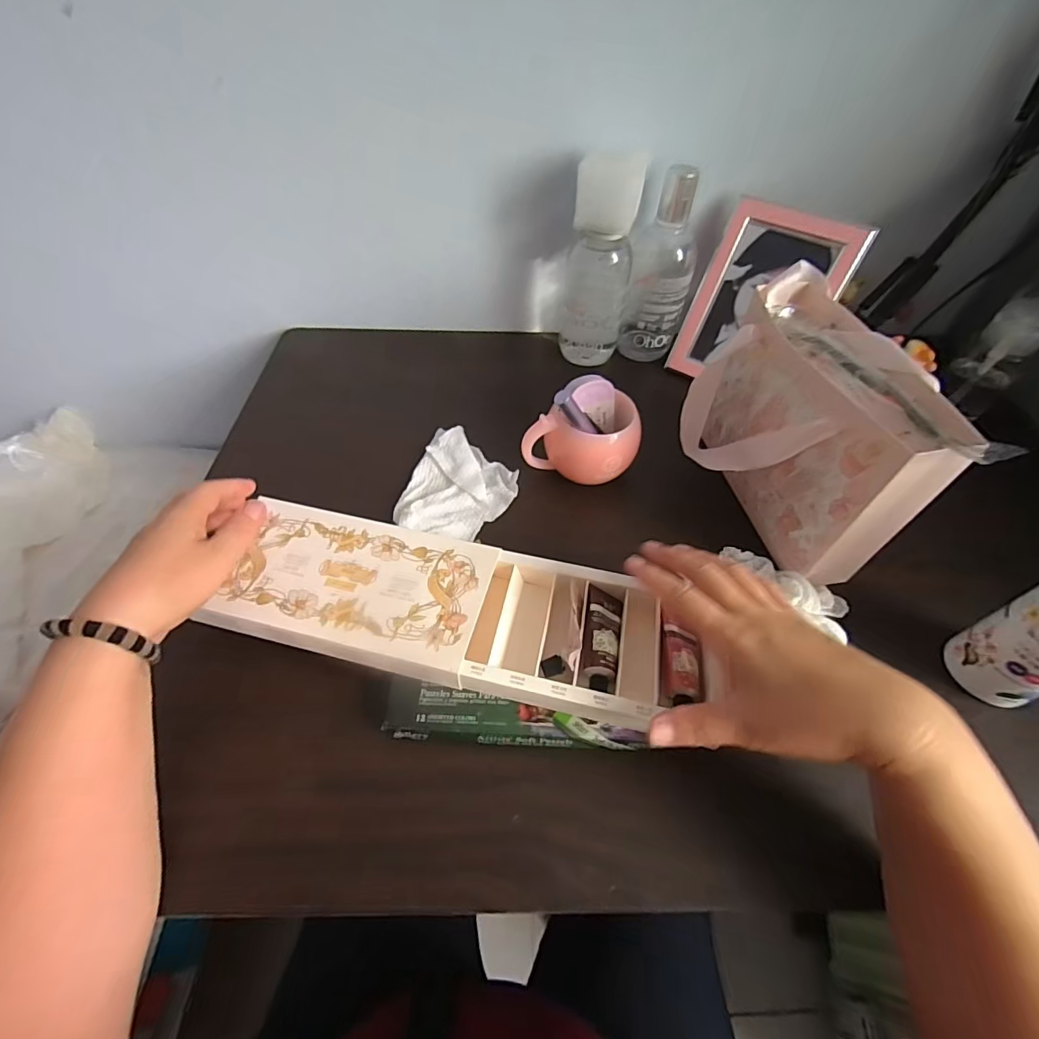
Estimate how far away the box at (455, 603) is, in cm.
35.3
